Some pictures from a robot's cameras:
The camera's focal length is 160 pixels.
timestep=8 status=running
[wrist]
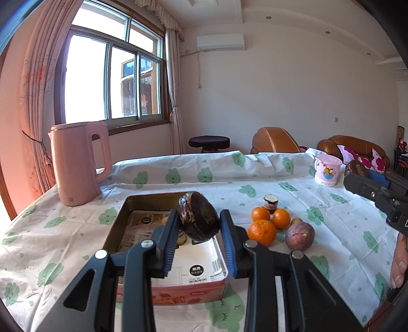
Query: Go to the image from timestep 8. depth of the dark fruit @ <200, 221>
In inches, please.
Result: Roughly 4.1 inches
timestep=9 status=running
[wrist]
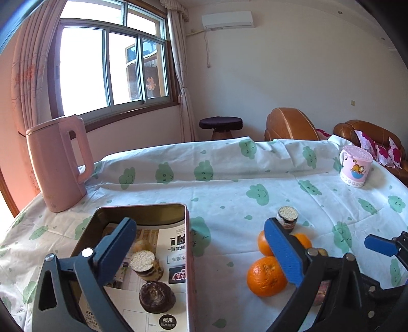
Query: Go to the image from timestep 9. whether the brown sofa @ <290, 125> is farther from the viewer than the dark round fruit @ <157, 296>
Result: Yep
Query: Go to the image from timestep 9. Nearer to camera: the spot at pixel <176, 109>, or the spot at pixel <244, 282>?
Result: The spot at pixel <244, 282>
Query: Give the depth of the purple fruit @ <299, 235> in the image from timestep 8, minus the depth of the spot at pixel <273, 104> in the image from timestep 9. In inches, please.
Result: -72.0 inches
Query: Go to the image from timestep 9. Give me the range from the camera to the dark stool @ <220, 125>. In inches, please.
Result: Roughly 74.9 inches
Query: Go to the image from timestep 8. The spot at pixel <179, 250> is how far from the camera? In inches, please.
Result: Roughly 8.5 inches
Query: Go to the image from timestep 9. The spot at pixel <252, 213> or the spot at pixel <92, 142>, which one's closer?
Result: The spot at pixel <252, 213>
